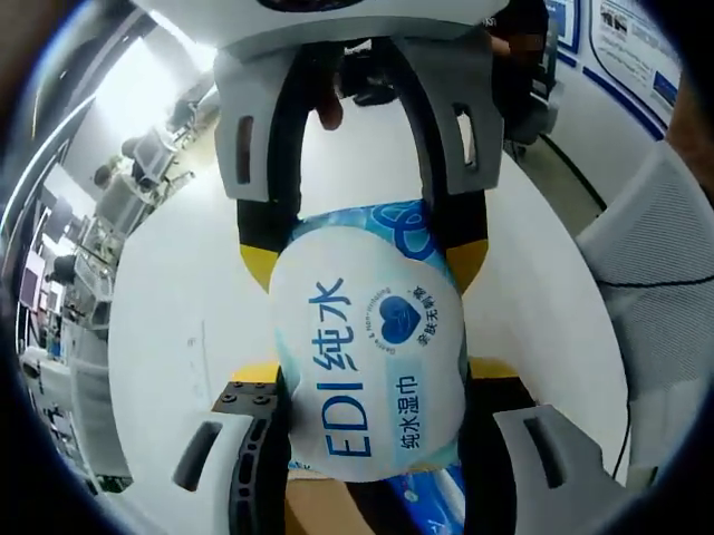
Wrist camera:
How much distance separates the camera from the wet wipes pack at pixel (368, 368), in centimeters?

7.4

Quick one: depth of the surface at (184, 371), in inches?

10.8

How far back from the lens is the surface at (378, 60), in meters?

0.064

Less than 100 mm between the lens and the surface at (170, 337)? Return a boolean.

False

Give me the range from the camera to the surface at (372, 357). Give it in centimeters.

7.5

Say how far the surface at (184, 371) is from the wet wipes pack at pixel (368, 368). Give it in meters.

0.395

